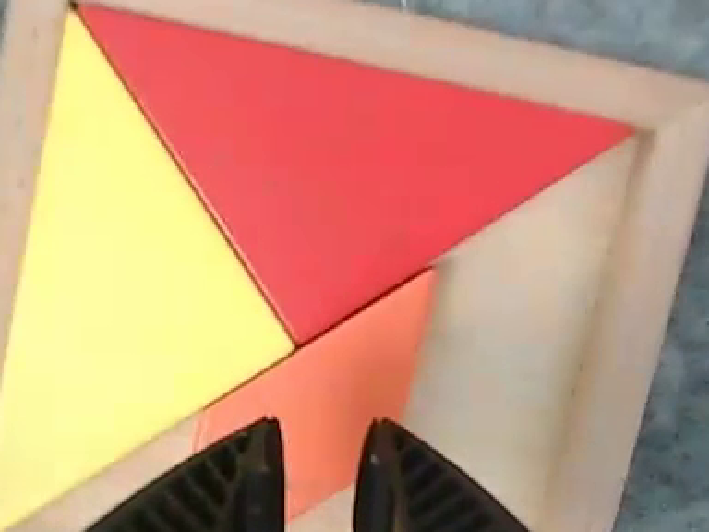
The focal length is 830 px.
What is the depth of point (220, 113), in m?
0.14
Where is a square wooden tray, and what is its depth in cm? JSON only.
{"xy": [661, 300], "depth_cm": 15.3}
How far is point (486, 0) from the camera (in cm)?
15.0
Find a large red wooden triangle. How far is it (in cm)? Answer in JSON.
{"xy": [333, 167], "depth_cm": 14.7}
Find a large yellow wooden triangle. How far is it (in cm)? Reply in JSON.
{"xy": [109, 324], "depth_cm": 15.0}
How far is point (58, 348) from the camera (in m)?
0.15
